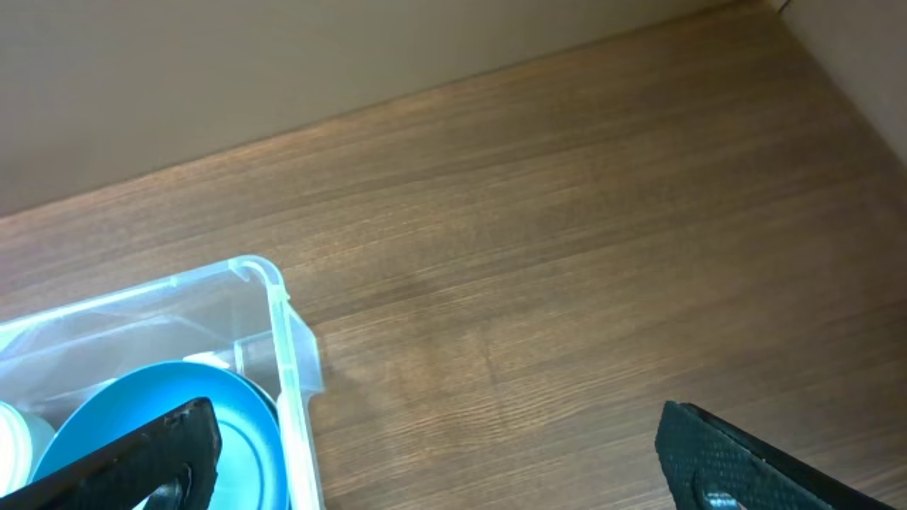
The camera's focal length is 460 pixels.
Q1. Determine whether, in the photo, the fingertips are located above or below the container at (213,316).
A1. below

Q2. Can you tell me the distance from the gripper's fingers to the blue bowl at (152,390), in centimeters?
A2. 37.4

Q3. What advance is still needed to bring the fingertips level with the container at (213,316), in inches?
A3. 9.6

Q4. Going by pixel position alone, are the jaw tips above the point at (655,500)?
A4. yes

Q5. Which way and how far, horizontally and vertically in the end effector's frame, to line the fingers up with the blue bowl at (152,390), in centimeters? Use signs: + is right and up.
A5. -24.3, -18.4

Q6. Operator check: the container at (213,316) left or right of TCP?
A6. left

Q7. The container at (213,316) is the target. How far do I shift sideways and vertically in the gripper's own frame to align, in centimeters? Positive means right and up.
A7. -19.3, -12.9

